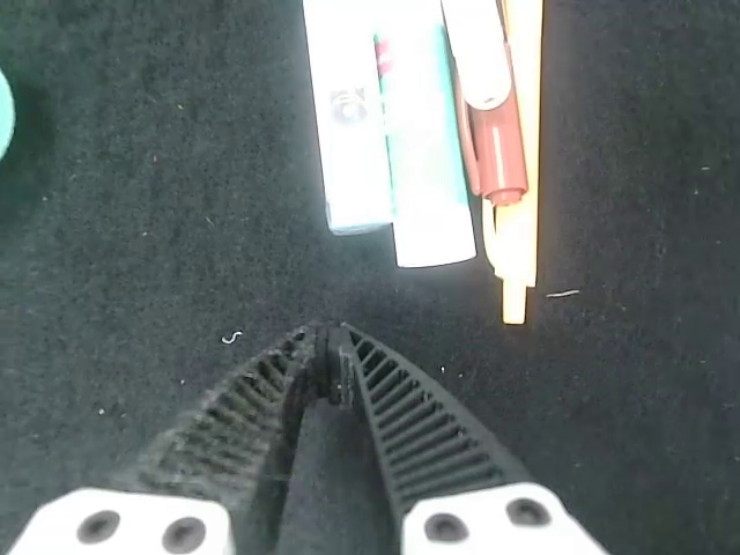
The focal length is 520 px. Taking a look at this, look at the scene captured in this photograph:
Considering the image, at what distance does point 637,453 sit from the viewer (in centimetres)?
14.3

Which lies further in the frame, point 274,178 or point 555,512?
point 274,178

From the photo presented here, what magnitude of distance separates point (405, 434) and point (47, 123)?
12.5 cm

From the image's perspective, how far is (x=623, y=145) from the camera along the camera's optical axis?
0.150 m

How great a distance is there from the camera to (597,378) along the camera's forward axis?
0.474ft

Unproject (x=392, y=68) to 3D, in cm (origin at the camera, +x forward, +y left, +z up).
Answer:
(13.6, -0.8, 5.2)

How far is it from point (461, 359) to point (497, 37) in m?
0.084

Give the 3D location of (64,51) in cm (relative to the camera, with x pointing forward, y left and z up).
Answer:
(14.4, 8.2, 6.0)

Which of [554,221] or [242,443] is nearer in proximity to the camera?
[242,443]

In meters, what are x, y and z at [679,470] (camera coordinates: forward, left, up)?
(0.144, -0.086, -0.055)

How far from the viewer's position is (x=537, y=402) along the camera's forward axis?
14.3cm

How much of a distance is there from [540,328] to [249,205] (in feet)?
0.285

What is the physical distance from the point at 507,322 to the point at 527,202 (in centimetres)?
3.3

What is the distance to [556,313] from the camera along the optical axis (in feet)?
0.477

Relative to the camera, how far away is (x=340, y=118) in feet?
0.427

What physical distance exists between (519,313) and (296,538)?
0.275 ft

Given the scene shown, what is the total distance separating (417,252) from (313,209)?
0.105 ft

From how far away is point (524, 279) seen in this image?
0.144 m

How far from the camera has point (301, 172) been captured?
0.145m

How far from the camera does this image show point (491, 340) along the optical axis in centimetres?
14.4

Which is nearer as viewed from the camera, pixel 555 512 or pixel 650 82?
pixel 555 512
